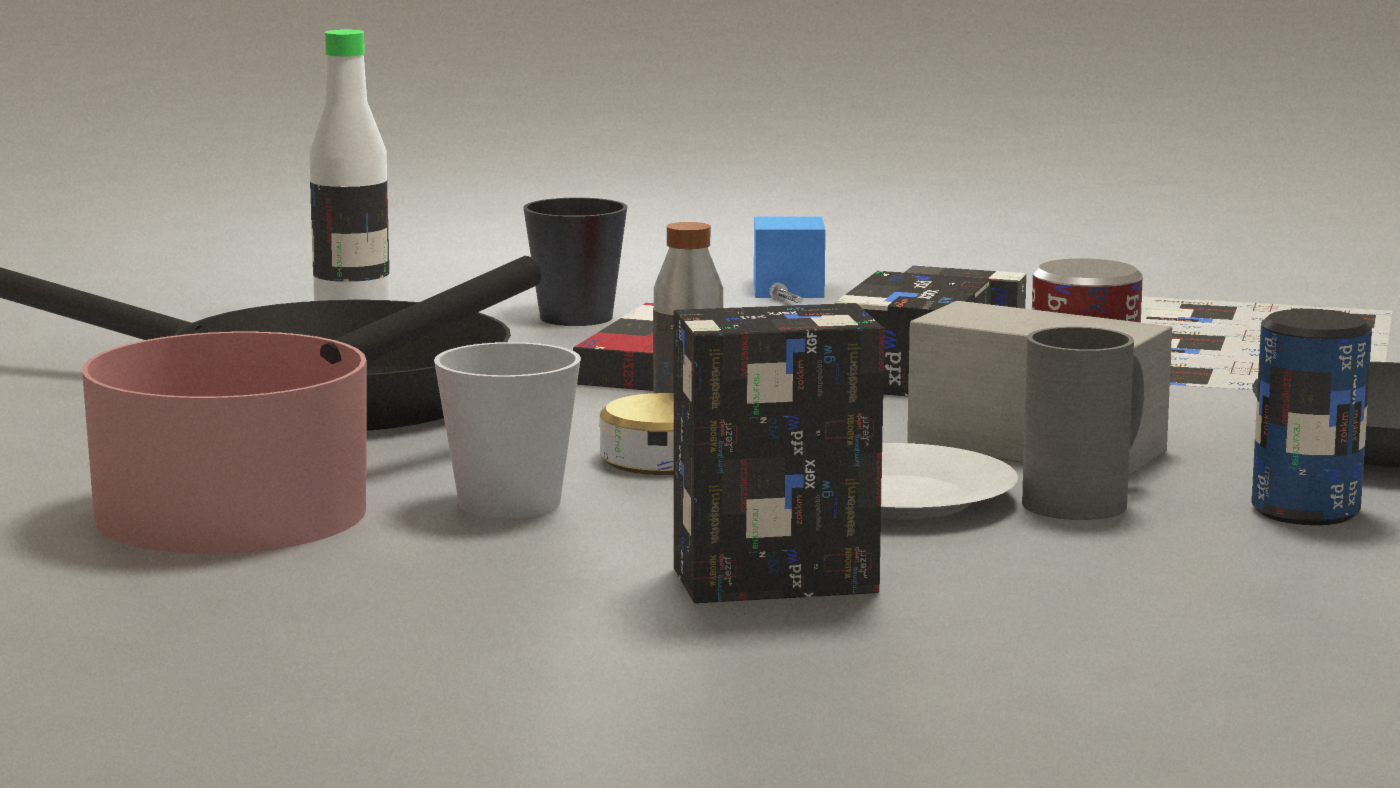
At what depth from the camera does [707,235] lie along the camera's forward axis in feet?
6.244

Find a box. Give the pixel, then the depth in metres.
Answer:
[777,451], 1.563 metres

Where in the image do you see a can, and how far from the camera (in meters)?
(1311, 416), 1.704 meters

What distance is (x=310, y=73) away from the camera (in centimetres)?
365.1

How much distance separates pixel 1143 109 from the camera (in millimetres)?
3367

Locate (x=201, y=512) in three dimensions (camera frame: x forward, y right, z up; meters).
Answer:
(1.656, -0.291, -0.069)

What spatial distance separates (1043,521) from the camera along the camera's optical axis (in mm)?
1731

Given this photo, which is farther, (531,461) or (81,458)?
(81,458)

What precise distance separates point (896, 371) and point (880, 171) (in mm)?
944

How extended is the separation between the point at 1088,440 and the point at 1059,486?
3.4 centimetres

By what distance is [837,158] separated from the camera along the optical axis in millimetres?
3022

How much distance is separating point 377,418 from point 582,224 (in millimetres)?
346

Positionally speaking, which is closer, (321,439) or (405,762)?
(405,762)

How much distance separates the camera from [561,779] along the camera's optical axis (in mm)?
1326

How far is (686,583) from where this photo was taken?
5.234 ft

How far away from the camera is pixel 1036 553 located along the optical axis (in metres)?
1.668

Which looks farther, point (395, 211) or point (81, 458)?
point (395, 211)

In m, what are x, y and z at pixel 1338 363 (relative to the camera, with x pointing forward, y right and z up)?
(1.696, 0.382, 0.018)

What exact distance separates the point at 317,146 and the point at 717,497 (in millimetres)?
749
